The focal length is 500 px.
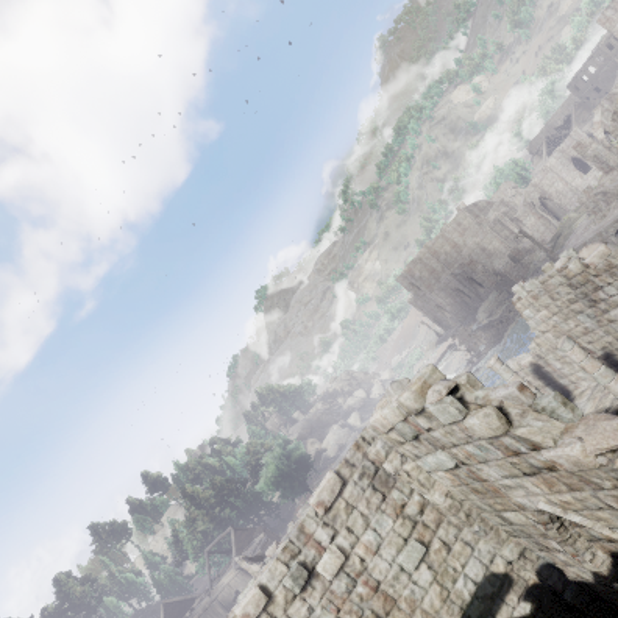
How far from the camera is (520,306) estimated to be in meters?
19.9

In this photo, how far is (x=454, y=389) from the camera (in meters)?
7.72

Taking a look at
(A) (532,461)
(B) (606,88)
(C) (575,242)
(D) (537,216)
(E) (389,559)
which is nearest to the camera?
(A) (532,461)

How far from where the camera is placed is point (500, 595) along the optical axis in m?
9.41

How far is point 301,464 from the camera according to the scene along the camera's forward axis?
67574 mm

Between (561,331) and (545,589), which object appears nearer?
(545,589)

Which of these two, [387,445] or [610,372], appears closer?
[387,445]

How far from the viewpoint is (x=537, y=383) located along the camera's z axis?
73.1ft

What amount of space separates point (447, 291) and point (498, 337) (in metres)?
19.7

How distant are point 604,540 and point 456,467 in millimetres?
2504

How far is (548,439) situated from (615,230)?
44386 millimetres

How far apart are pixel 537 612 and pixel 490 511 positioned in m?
2.49

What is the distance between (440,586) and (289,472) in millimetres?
58949

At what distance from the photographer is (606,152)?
5225cm

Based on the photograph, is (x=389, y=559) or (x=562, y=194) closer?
(x=389, y=559)

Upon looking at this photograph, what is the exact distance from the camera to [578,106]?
8318 centimetres

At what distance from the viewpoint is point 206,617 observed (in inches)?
1891

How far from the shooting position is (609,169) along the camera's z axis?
52.7 m

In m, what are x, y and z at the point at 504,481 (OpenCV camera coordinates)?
(3.21, 2.88, 7.93)

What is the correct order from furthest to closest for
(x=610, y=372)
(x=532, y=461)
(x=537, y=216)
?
(x=537, y=216)
(x=610, y=372)
(x=532, y=461)

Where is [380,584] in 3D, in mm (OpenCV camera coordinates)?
(1405, 5467, 9176)

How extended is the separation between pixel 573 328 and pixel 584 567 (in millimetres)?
12028

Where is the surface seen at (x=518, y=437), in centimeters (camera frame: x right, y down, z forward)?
(287, 181, 670)
